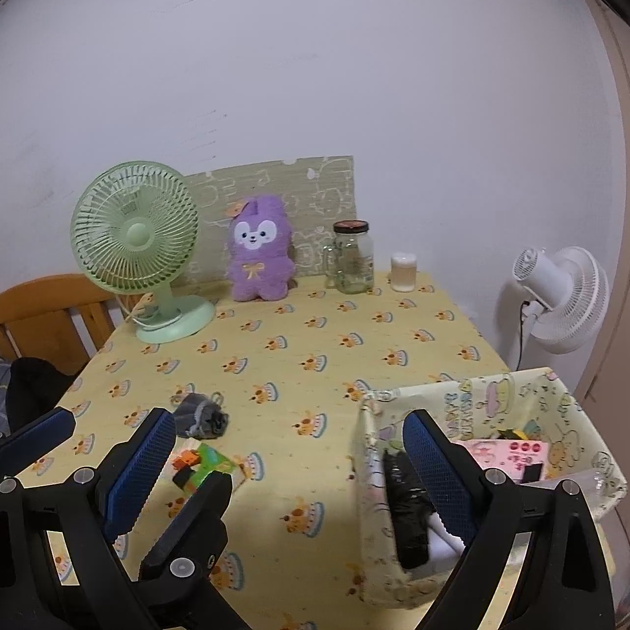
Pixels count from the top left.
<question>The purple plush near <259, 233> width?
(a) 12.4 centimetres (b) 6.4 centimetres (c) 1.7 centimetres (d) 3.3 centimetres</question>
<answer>a</answer>
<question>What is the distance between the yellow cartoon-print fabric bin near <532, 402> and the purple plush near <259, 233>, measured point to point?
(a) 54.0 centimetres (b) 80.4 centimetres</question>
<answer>a</answer>
